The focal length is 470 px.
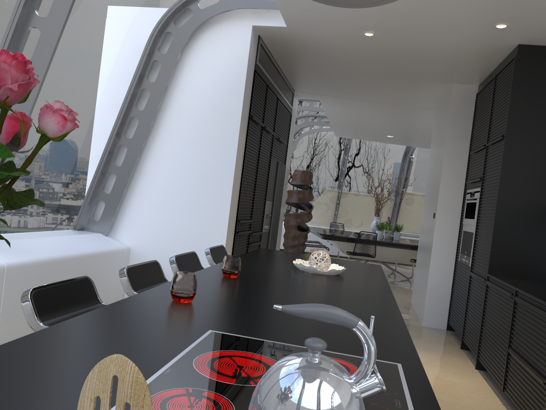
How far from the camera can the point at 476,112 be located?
5.49m

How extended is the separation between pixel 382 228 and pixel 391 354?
27.8 ft

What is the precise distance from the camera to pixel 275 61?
18.3ft

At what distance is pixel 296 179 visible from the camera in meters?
7.83

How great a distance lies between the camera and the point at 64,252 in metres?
3.79

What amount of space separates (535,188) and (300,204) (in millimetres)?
4427

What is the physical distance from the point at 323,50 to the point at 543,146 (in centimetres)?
231

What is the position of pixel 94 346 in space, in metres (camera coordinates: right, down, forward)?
(-0.44, 0.35, 1.16)

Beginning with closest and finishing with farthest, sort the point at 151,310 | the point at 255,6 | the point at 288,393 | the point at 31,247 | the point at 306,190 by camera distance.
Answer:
1. the point at 288,393
2. the point at 151,310
3. the point at 31,247
4. the point at 255,6
5. the point at 306,190

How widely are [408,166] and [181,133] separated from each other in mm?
8688

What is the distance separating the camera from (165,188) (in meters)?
4.67

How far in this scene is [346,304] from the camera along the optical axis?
6.81ft

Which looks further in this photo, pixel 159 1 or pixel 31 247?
pixel 159 1

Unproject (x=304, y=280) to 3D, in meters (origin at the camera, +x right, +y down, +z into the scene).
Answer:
(0.17, 0.41, 2.59)

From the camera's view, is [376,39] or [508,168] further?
[376,39]

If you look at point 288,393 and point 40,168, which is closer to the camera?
point 288,393

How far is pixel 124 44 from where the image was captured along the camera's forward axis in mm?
4223

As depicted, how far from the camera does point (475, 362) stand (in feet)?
13.8

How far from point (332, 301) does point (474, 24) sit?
297 centimetres

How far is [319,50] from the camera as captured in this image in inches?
198

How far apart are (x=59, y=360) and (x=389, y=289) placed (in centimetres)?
193

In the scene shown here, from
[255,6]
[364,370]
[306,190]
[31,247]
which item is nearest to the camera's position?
[364,370]

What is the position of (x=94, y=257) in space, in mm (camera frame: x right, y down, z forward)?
(-1555, 458, 4123)
